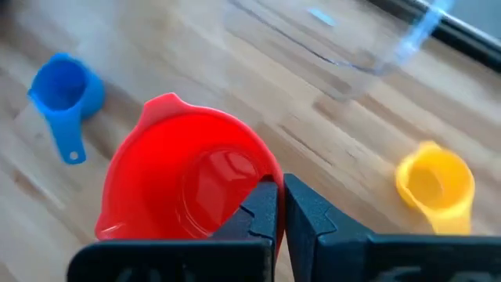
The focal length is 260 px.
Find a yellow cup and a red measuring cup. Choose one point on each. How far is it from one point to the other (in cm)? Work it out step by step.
Yellow cup: at (434, 184), depth ≈ 30.5 cm
Red measuring cup: at (189, 180), depth ≈ 14.3 cm
Difference across the image ≈ 25.6 cm
Depth difference = 30.5 - 14.3 = 16.2 cm
Straight-line distance = √(difference across the image² + depth difference²) = √(25.6² + 16.2²) = 30.3 cm
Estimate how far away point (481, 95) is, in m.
0.33
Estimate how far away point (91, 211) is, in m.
0.33
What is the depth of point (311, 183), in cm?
32.3
